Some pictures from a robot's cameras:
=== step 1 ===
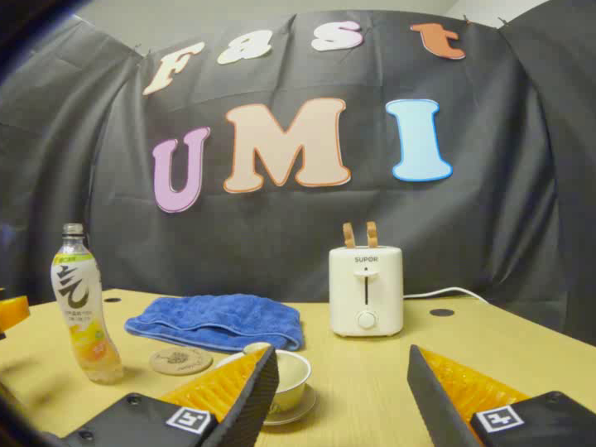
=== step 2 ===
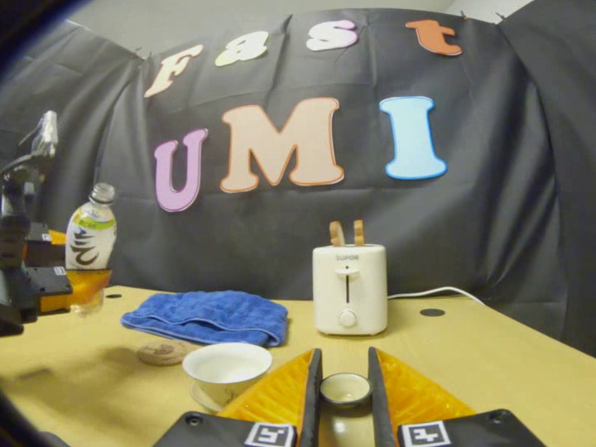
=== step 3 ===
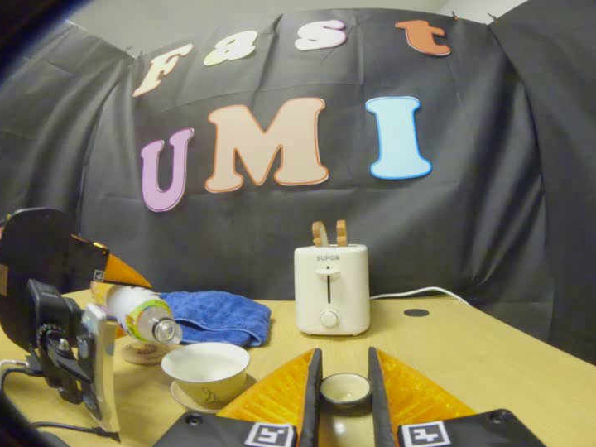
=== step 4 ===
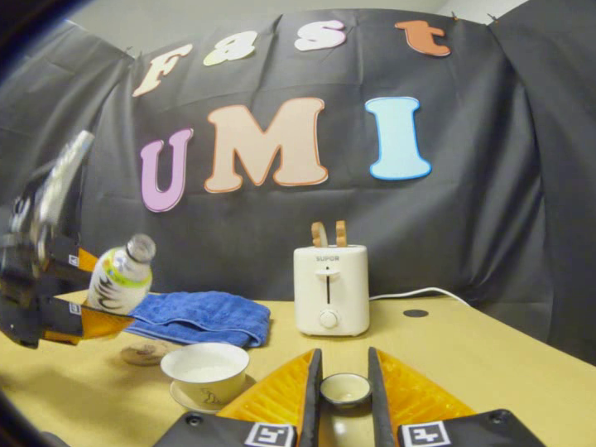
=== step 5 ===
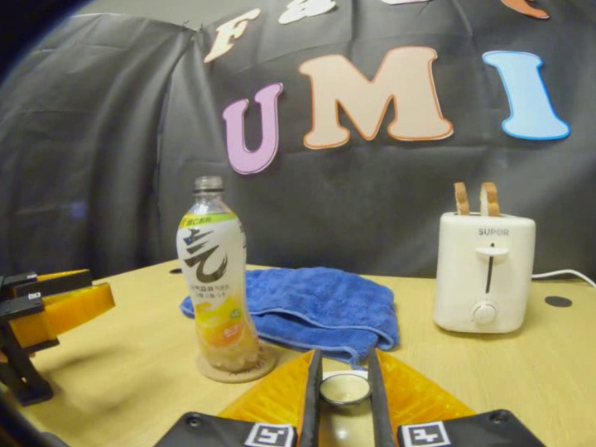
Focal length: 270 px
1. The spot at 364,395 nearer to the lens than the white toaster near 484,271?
Yes
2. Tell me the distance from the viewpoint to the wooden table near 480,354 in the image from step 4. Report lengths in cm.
Approx. 28.3 centimetres
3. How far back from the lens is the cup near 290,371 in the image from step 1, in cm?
Approx. 23.4 centimetres
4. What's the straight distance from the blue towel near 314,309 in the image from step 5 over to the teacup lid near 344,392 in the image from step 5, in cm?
Approx. 25.2 centimetres
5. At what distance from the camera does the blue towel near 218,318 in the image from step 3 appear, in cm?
Approx. 46.7 centimetres
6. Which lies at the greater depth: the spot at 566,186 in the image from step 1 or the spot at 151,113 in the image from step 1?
The spot at 151,113 in the image from step 1
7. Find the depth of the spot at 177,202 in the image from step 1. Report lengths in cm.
Approx. 87.5 centimetres
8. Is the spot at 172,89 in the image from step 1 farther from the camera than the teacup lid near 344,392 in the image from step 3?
Yes
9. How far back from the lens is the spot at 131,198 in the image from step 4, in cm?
Approx. 91.2 centimetres
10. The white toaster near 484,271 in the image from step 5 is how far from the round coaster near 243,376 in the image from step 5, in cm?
Approx. 33.0 centimetres
